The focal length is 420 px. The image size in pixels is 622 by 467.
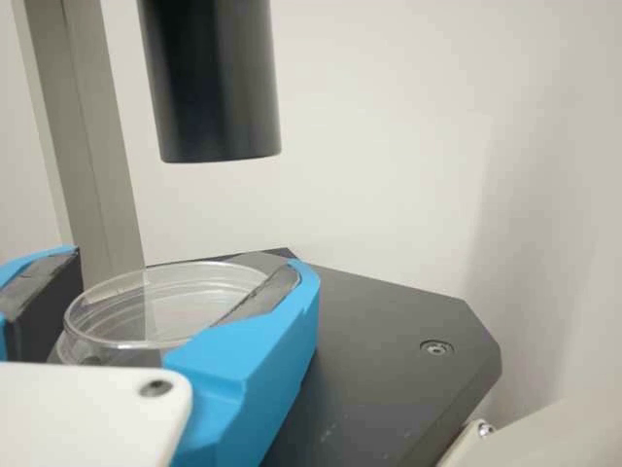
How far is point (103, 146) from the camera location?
0.24 meters

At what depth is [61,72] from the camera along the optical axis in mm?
219

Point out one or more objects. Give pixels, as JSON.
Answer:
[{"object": "dark condenser tube", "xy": [209, 79]}, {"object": "petri dish", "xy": [160, 305]}]

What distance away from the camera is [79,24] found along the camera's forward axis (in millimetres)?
219

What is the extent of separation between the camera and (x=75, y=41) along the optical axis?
0.720ft

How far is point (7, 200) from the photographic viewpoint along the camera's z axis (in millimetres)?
830

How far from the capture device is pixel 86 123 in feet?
0.76

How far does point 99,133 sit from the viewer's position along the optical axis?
236 mm

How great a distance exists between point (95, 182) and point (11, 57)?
0.68 meters

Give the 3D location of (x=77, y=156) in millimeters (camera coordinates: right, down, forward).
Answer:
(-127, -41, 232)

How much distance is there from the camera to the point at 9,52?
2.371 feet

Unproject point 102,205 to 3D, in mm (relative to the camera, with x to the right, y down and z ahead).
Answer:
(-120, -15, 245)

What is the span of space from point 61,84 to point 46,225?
72.3 cm
